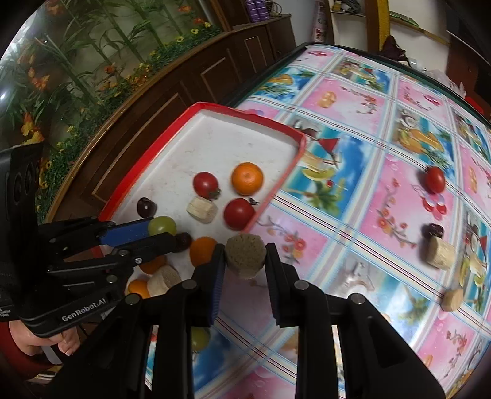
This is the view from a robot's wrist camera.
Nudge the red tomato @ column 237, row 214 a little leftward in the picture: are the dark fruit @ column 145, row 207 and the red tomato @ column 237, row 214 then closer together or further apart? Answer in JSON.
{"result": "closer together"}

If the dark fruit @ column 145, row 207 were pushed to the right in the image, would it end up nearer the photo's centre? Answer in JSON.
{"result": "yes"}

